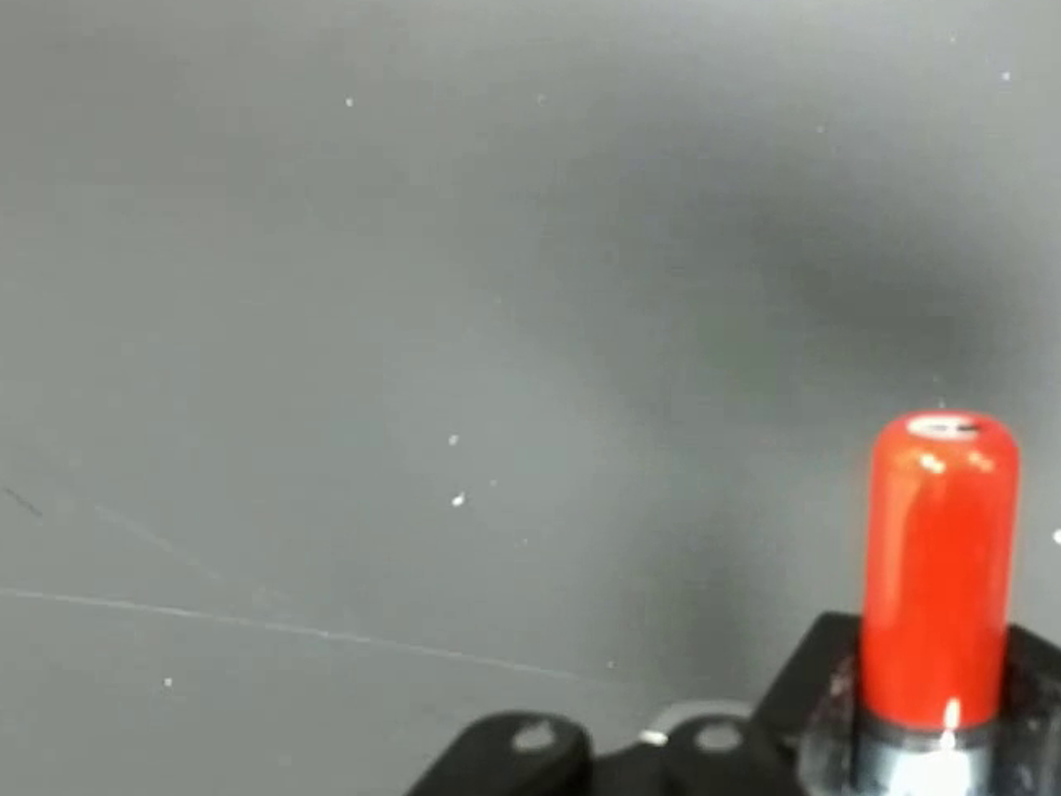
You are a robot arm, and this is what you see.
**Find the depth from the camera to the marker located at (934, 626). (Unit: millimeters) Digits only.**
145

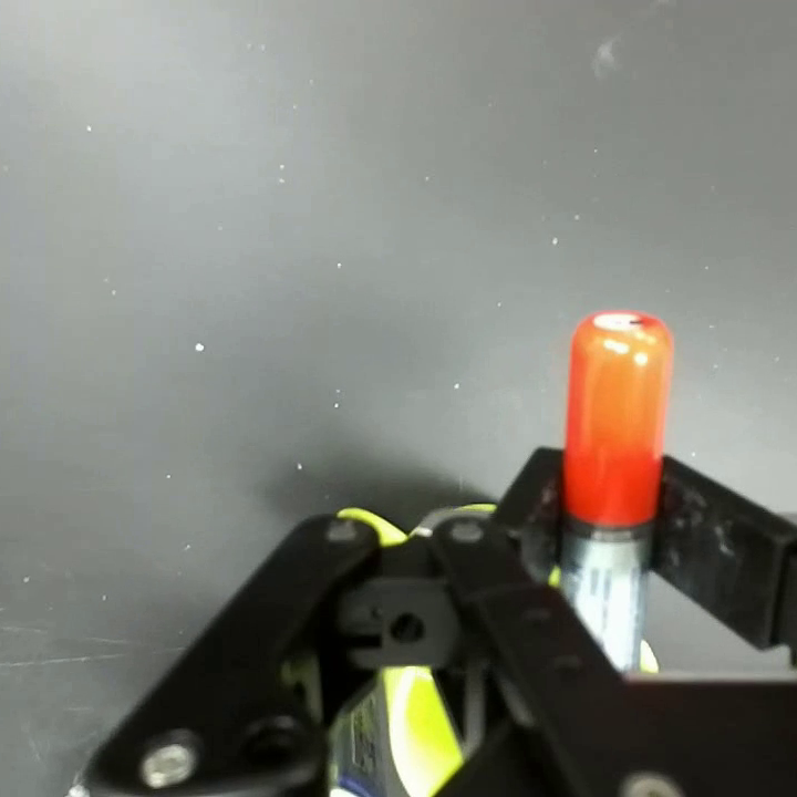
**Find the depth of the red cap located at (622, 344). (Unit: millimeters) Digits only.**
139

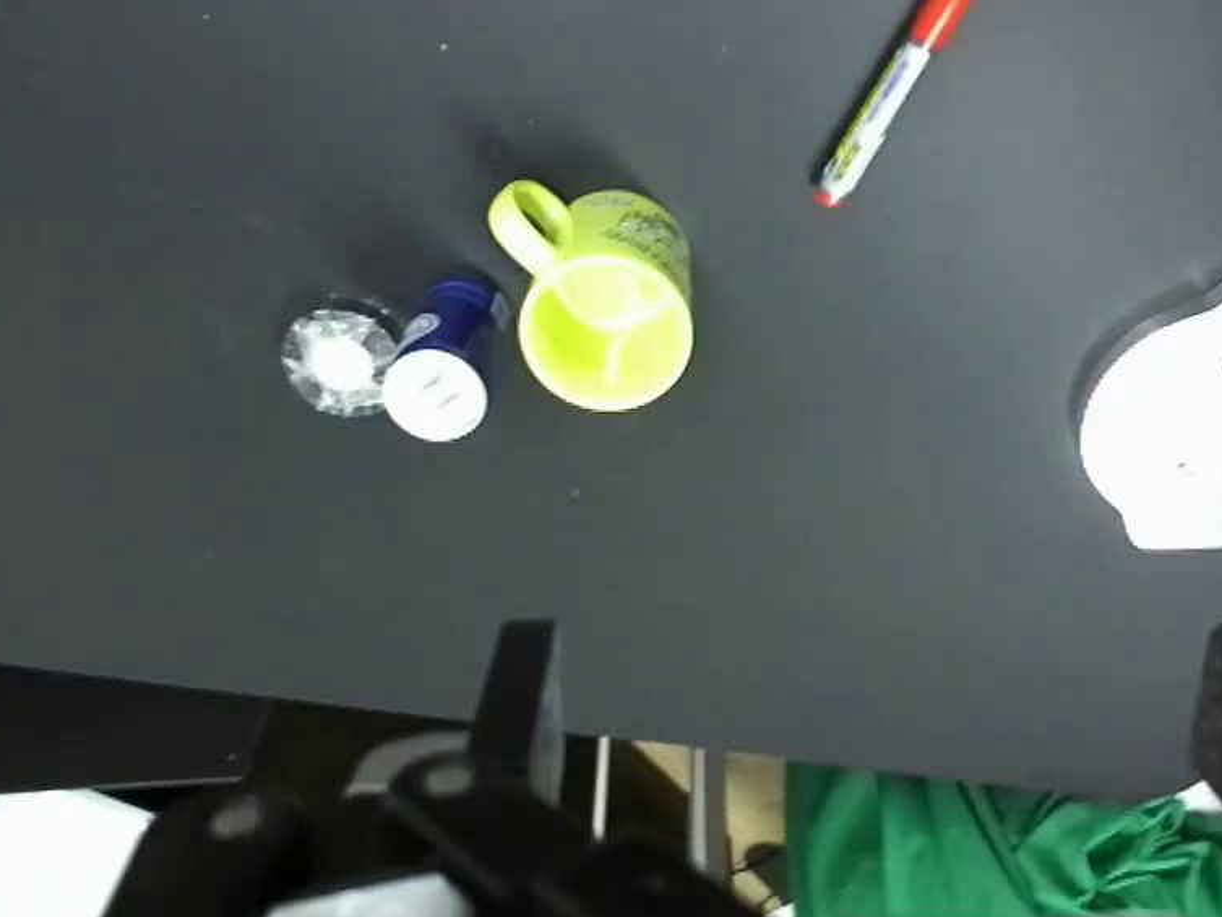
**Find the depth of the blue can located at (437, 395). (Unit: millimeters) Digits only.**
614

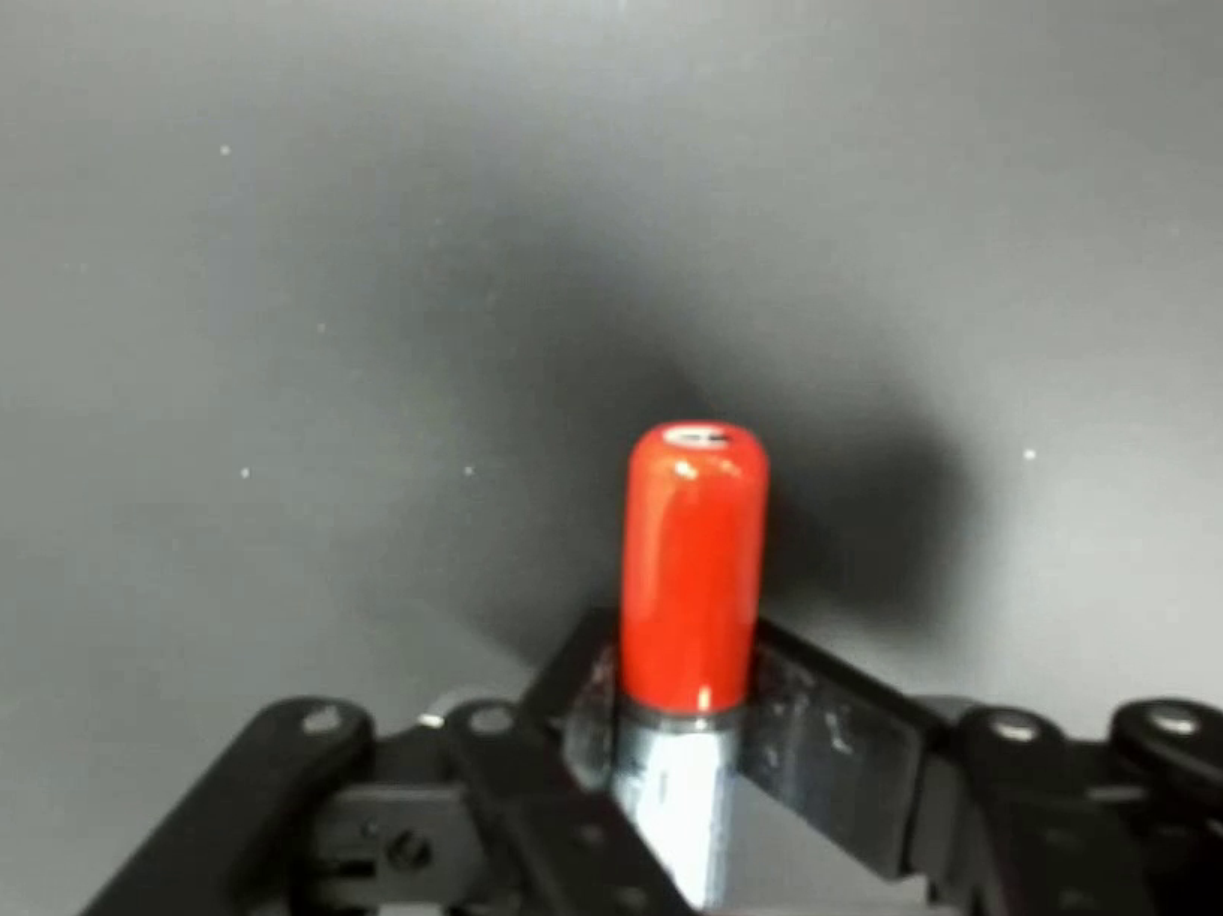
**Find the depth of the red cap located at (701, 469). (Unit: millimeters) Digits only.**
139

